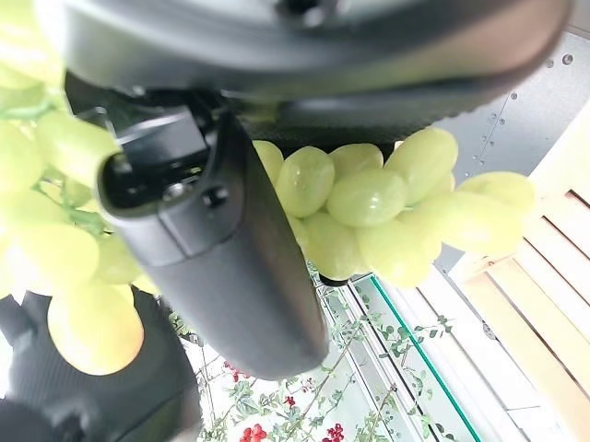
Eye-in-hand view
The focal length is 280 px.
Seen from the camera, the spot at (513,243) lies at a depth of 0.09 metres.
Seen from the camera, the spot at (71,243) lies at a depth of 0.08 metres.
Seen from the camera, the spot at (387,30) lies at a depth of 0.04 metres.
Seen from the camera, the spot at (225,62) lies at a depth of 0.04 metres.
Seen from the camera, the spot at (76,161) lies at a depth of 0.08 metres.
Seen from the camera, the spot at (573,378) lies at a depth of 0.41 metres.
